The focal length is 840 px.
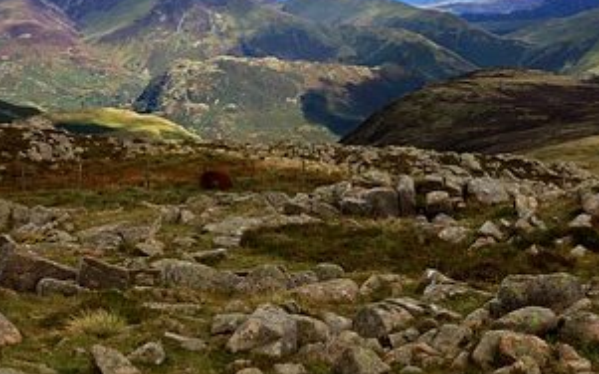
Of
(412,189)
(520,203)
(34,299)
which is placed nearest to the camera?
(34,299)

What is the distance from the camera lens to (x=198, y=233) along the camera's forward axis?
38.0 metres

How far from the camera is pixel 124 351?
730 inches

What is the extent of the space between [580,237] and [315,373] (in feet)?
54.5

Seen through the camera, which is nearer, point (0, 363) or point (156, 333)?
point (0, 363)

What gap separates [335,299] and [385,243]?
975cm

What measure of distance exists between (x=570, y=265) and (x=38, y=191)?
39795 mm

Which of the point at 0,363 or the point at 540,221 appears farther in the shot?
the point at 540,221

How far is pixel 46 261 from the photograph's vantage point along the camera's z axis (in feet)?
83.8

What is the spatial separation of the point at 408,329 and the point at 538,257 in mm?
10265

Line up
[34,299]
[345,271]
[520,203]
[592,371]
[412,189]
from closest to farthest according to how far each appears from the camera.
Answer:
1. [592,371]
2. [34,299]
3. [345,271]
4. [520,203]
5. [412,189]

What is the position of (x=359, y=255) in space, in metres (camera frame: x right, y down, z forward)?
(2.35, 2.70, 33.07)

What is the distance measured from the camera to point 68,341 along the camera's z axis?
18974mm

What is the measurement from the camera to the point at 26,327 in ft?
66.4

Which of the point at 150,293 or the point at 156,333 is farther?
the point at 150,293

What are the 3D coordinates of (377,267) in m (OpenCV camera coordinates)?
(2.89, 3.00, 31.21)

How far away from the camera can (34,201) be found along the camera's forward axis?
5219 centimetres

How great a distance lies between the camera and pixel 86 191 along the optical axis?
5811 cm

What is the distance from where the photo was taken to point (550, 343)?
18437mm

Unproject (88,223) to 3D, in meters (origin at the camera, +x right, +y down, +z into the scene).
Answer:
(-10.54, 1.84, 42.11)

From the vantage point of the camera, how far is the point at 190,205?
4687 cm

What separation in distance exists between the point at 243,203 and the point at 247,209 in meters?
2.36

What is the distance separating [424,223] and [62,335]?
66.6 feet
